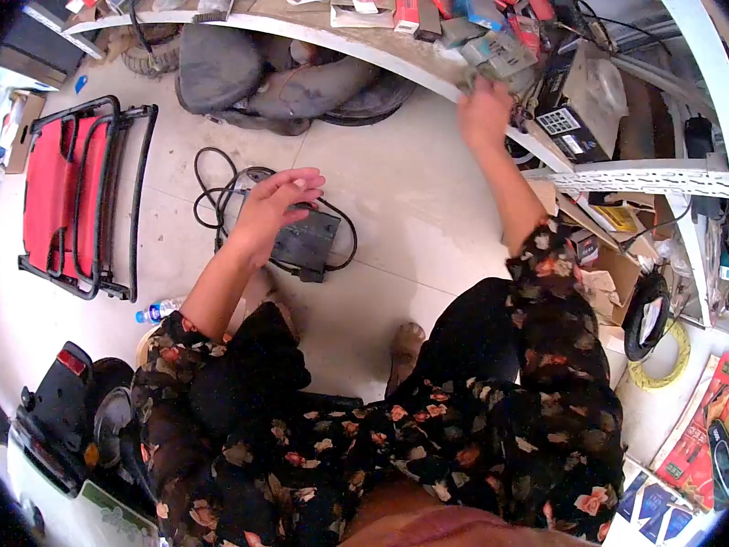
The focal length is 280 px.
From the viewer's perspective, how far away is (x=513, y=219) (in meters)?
0.316

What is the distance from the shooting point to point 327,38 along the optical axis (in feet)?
1.096

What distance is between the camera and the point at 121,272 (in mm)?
480

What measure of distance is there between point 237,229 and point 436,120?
1.897ft

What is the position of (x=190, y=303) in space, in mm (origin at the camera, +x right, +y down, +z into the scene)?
(-200, 36, 279)

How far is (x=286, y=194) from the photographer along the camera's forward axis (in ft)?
0.991

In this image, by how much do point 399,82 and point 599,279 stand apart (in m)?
0.834

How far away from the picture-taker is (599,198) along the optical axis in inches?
19.67

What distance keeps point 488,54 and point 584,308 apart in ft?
1.367

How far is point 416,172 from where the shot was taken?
674 millimetres

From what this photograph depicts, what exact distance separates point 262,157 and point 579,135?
26.76 inches

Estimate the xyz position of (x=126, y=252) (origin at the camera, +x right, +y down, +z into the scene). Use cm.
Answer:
(-53.7, -4.2, 46.1)

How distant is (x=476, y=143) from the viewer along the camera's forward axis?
33.0 centimetres

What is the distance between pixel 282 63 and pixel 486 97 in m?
0.447

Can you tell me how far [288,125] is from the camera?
1.835 feet

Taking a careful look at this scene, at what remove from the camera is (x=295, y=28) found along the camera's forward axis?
1.043 feet

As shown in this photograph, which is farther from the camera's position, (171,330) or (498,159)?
(498,159)

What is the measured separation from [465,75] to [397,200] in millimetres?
373

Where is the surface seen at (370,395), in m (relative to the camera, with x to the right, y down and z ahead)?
(0.015, 0.346, 0.746)
